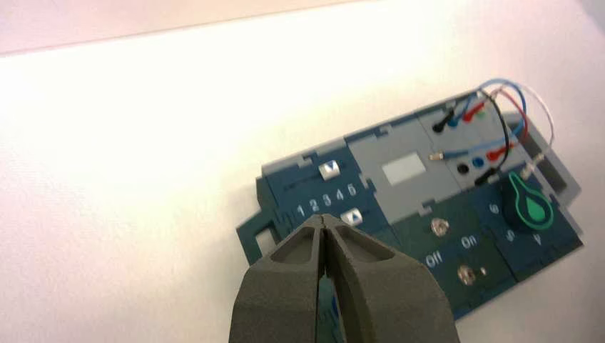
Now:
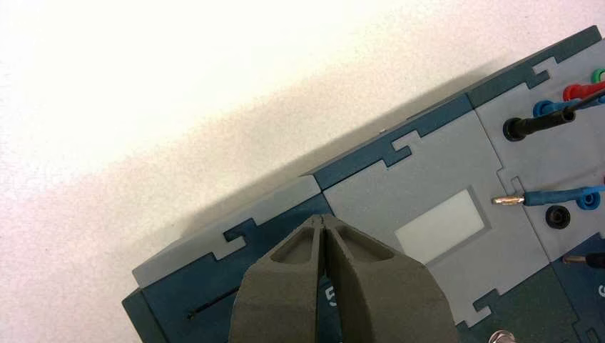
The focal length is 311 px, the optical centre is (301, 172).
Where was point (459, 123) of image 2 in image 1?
[410, 123]
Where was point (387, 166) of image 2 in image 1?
[377, 137]
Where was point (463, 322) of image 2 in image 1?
[417, 213]
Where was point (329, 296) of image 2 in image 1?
[350, 190]
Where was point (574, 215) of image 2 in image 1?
[471, 169]
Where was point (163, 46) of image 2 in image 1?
[261, 95]
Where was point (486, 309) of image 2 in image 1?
[429, 207]
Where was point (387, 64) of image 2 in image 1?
[378, 112]
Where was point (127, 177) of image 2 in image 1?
[236, 156]
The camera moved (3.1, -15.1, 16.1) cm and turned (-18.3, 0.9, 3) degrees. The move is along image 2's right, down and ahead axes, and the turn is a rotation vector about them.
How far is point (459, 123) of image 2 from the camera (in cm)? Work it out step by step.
Match in image 1: (410, 123)
Lens distortion: small
Corrected for the turn = (410, 123) rotated by (18.3, -0.9, -3) degrees = (411, 6)
Parallax in y = 6 - 123 = -117 px
Pixels from centre = 6 - 172 = -166 px
Depth = (focal length * move down - pixels from centre * move ahead) / parallax = (311 * (-15.1) - (-166) * 16.1) / (-117) = (-4696.1 - (-2672.6)) / (-117) = -2023.5 / (-117) = 17.3 cm
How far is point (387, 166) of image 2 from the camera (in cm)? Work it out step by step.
Match in image 1: (377, 137)
Lens distortion: small
Corrected for the turn = (377, 137) rotated by (18.3, -0.9, -3) degrees = (374, 25)
Parallax in y = 25 - 166 = -141 px
Pixels from centre = 25 - 172 = -147 px
Depth = (focal length * move down - pixels from centre * move ahead) / parallax = (311 * (-15.1) - (-147) * 16.1) / (-141) = (-4696.1 - (-2366.7)) / (-141) = -2329.4 / (-141) = 16.5 cm
